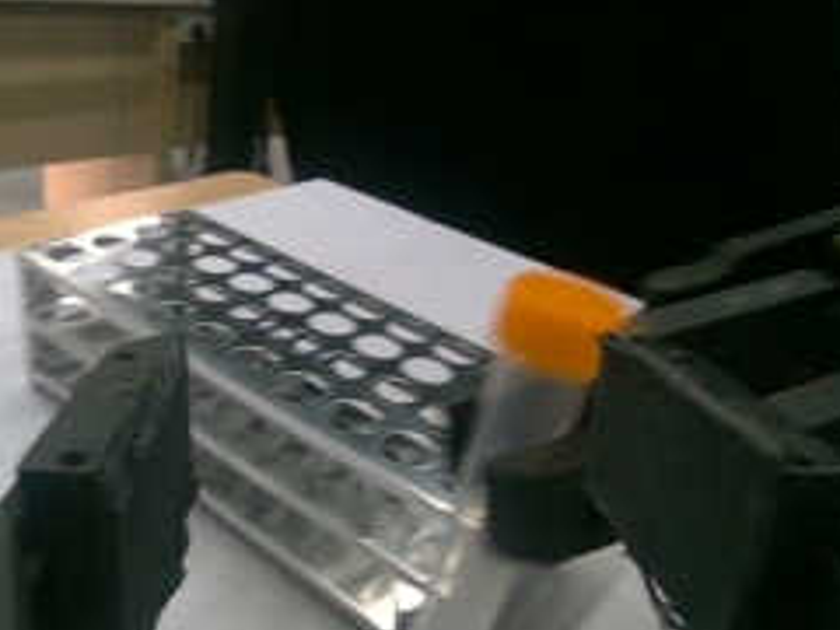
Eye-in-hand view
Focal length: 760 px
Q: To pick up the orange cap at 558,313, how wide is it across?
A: 0.016 metres
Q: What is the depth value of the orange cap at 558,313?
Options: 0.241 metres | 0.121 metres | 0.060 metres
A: 0.121 metres
